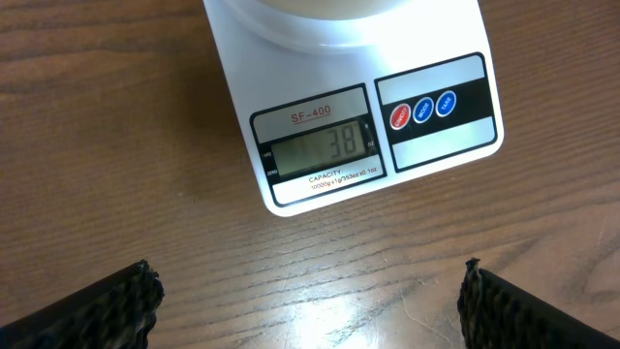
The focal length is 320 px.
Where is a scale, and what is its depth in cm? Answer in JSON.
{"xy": [364, 92], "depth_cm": 17.6}
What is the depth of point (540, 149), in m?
0.21
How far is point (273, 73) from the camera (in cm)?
16.9
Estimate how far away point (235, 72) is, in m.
0.17
